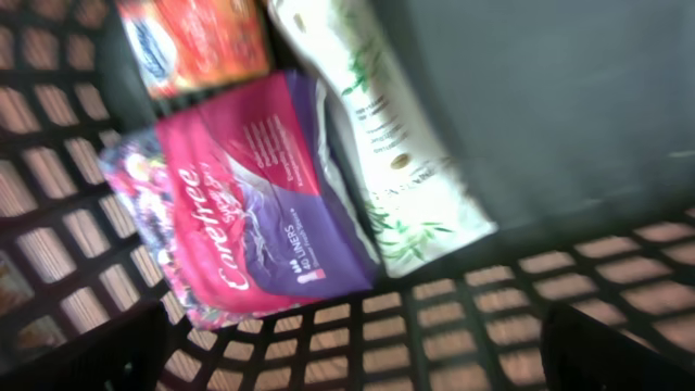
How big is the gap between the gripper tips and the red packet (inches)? 7.1 inches
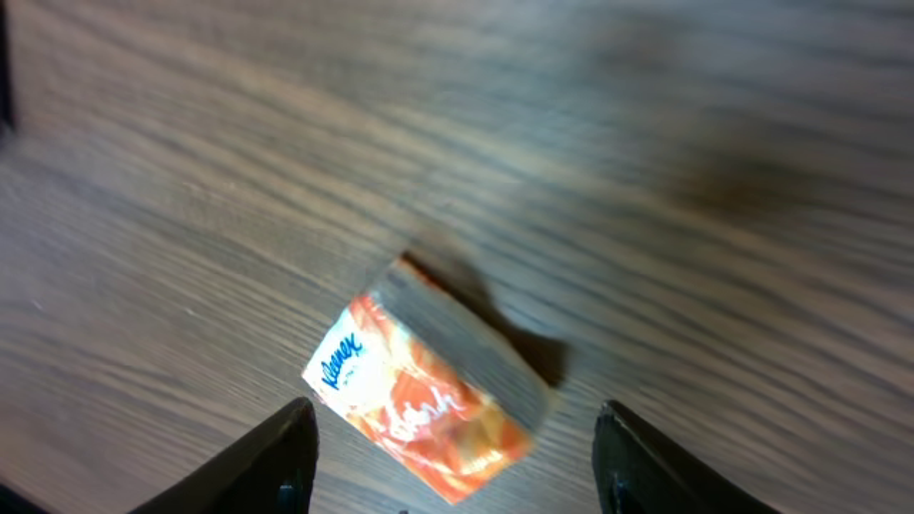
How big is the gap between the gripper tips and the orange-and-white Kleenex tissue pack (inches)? 1.7 inches
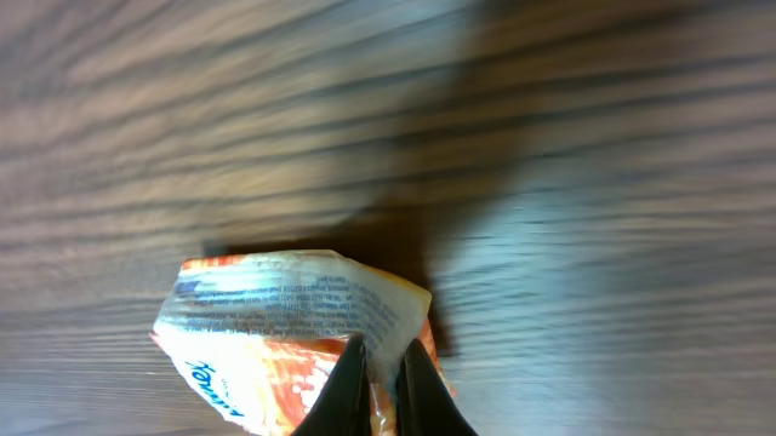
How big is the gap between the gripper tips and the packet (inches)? 1.3 inches
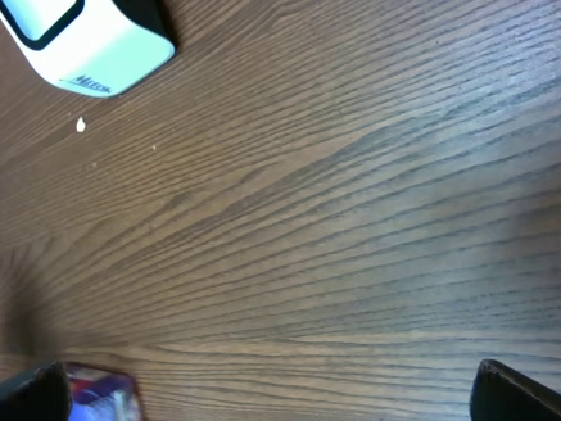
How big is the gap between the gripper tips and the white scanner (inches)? 9.8 inches
